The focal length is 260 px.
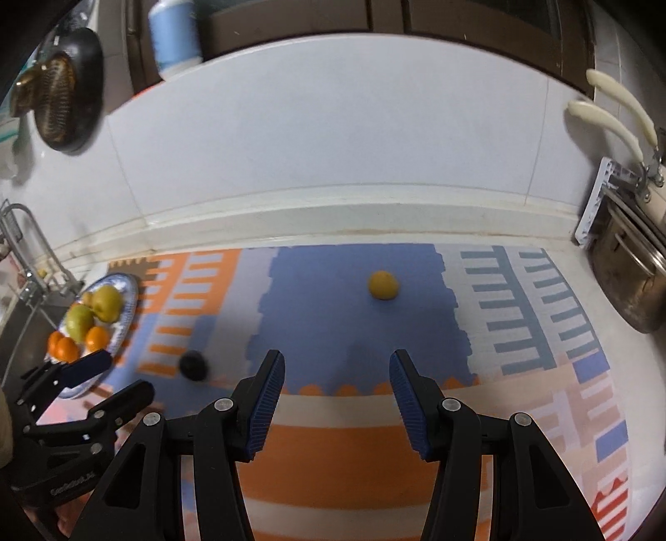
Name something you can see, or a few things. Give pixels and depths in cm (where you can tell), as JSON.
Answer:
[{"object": "metal pot", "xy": [629, 275]}, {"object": "small yellow-orange citrus", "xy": [383, 285], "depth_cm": 23.4}]

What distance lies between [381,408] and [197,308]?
0.708 feet

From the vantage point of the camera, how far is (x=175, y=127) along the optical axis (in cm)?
22.7

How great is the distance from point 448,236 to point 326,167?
0.177m

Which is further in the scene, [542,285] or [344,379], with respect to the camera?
[542,285]

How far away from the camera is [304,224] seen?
0.319 metres

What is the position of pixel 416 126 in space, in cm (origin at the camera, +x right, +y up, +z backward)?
(8.8, 17.9, -23.6)

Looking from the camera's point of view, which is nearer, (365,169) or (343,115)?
(343,115)

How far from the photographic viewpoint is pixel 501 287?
0.244 metres

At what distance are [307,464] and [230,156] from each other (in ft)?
1.070

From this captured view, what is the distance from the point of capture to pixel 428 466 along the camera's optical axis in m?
0.137

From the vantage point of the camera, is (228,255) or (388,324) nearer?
(388,324)

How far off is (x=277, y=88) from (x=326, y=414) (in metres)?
0.313

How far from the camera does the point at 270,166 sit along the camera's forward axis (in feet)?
0.916

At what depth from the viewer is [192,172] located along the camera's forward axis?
0.277 m

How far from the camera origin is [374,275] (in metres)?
0.241

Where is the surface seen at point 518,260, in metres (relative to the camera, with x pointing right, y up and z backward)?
(0.232, 0.033, -0.268)

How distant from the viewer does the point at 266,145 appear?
25.8 cm
